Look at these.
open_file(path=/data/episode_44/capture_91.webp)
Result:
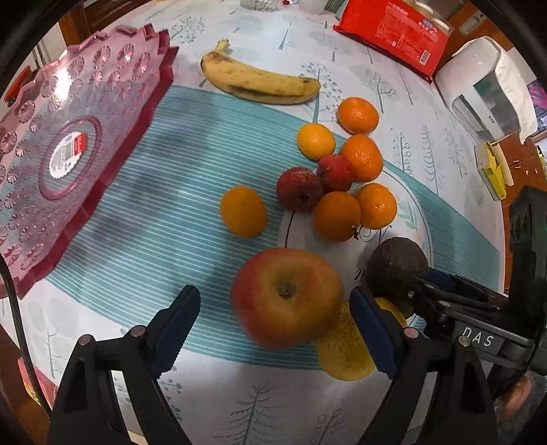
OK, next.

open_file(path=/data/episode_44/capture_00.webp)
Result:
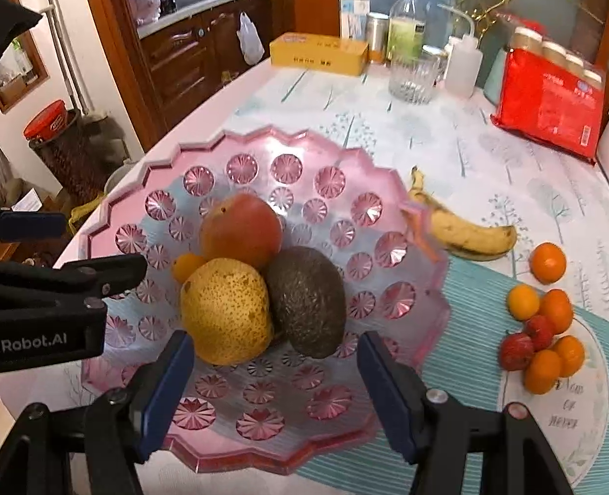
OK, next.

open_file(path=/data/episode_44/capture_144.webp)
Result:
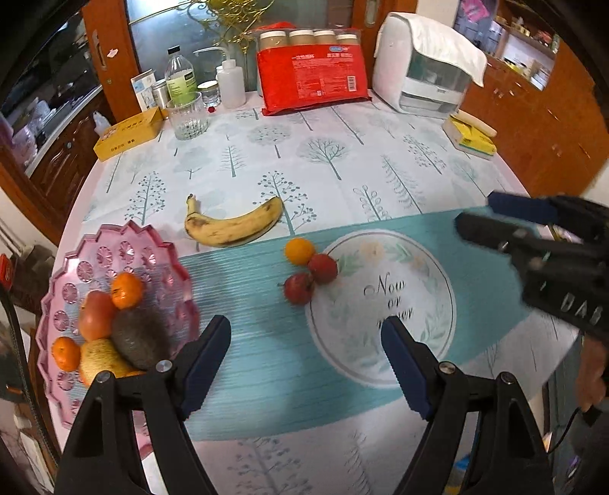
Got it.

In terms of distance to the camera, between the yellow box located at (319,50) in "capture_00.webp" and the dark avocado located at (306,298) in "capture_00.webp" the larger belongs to the yellow box.
